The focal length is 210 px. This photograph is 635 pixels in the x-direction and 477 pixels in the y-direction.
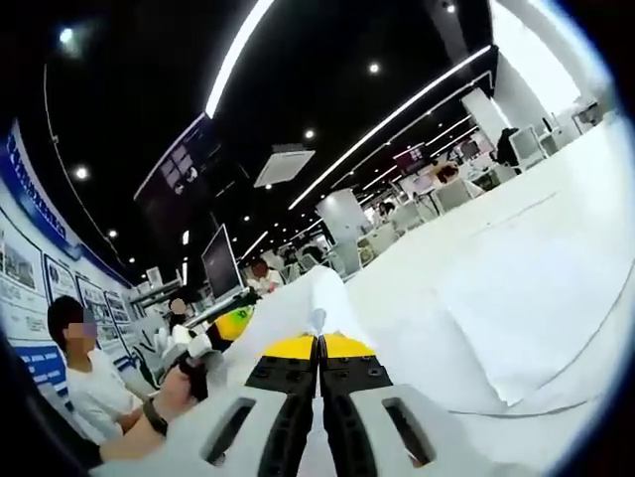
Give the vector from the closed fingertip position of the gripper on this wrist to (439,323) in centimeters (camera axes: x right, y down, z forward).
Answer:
(12.4, 3.6, 6.5)

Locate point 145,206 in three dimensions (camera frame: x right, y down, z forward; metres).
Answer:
(-0.847, -0.175, 0.758)

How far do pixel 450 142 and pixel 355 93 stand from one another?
3818 millimetres

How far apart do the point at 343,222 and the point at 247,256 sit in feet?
8.563

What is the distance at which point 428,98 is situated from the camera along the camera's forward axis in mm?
3548

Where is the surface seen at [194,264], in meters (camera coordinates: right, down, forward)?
(-3.072, 0.575, 4.568)

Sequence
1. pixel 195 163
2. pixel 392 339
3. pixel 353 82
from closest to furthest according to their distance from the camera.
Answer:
1. pixel 392 339
2. pixel 195 163
3. pixel 353 82

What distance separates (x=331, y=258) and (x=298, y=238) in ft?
3.707

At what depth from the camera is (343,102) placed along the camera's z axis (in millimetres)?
2904

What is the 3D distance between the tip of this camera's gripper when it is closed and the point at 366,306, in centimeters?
28.8

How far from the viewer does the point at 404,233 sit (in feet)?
11.802

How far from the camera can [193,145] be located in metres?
0.670

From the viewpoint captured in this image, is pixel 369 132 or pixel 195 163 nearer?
pixel 195 163

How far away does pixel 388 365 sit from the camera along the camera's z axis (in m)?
0.177

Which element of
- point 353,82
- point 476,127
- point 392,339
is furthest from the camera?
point 476,127

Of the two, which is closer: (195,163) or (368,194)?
(195,163)

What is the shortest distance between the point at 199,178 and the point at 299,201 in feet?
14.472

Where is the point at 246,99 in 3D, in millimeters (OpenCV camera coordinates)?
(-883, -1754, 2046)

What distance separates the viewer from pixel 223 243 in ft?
2.328

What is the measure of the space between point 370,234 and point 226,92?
3209 mm

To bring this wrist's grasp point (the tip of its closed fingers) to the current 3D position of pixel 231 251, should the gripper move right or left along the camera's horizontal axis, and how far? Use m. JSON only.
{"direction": "left", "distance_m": 0.308}

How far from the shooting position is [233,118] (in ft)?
7.365

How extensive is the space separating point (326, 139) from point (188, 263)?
4.336 m

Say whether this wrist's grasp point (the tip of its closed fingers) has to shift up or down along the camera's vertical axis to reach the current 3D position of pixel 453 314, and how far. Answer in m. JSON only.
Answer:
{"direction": "down", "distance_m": 0.026}

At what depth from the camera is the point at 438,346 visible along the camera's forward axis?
0.517ft

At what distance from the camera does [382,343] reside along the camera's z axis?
0.228m

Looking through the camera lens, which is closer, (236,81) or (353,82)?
(236,81)
